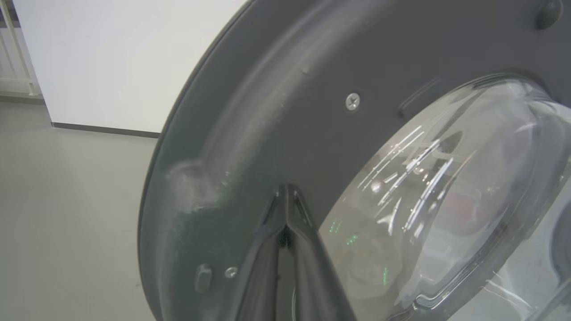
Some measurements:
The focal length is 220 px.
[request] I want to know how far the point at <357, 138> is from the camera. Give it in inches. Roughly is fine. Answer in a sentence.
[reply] From the lens, the point at <357, 138> is about 4 inches away.
